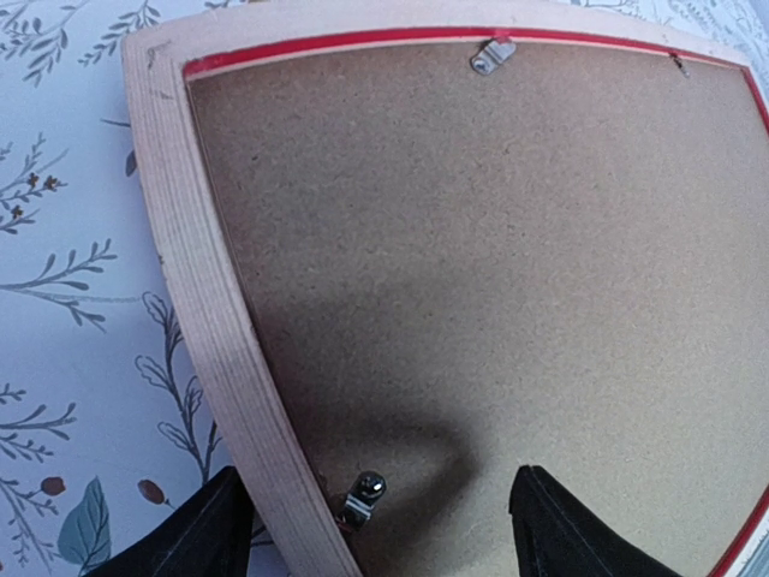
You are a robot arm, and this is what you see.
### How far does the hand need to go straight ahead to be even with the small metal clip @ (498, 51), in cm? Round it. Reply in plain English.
Depth-wise, along the approach, the small metal clip @ (498, 51) lies in front of the fingers by 8 cm.

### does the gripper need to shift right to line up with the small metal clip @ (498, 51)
Yes

